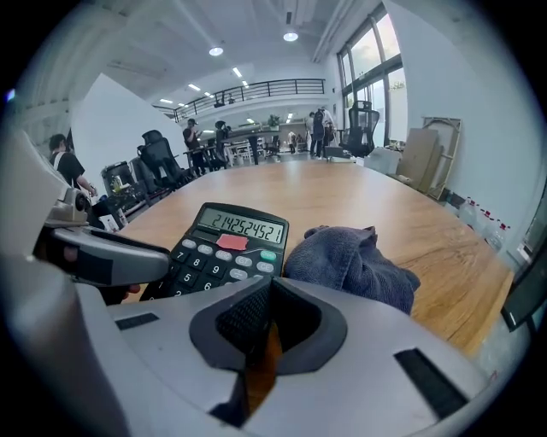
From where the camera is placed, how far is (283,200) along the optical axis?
1.024 ft

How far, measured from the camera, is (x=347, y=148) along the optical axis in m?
1.783

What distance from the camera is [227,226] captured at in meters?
0.150

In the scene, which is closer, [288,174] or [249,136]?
[288,174]

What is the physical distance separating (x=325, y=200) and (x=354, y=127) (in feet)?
6.937

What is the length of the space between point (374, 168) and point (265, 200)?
2986 mm

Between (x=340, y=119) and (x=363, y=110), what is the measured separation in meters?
3.726

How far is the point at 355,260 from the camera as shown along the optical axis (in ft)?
0.321

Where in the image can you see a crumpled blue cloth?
(354, 265)

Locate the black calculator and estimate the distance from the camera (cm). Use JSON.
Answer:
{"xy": [217, 255], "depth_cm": 12.2}

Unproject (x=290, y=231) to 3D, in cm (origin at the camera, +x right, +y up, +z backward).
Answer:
(2.7, -2.7, -20.6)

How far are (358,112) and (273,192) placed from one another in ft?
7.114

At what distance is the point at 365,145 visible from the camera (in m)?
1.589

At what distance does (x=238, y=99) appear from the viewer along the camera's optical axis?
4498mm

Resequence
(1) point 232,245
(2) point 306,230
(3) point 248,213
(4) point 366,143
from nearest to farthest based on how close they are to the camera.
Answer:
(1) point 232,245
(3) point 248,213
(2) point 306,230
(4) point 366,143

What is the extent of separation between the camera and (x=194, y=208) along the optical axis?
13.14 inches

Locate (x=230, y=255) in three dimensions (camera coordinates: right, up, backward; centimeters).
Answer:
(-4.4, -4.2, -12.5)

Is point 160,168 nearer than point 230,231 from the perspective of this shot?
No

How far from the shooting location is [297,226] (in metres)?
0.215
